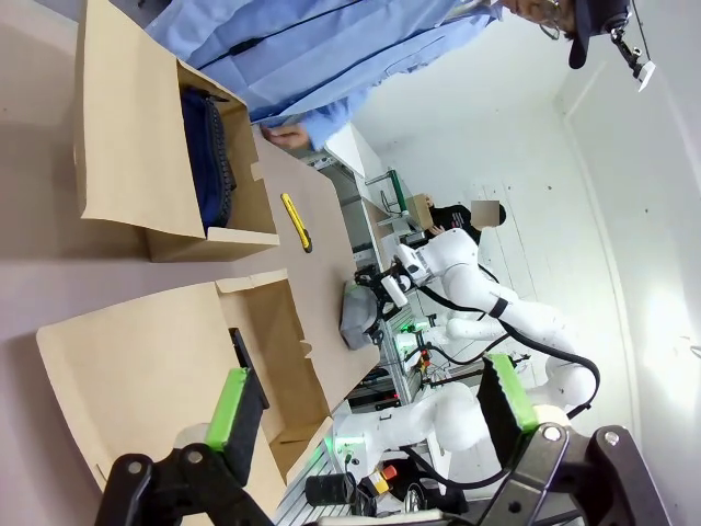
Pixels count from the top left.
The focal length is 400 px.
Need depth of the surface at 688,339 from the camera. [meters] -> 2.09 m
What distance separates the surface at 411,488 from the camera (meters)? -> 1.24 m
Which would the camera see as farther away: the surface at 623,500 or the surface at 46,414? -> the surface at 46,414
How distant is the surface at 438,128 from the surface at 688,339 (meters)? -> 2.77 m
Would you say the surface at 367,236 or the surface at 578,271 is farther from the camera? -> the surface at 578,271
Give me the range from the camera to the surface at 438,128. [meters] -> 3.42 m
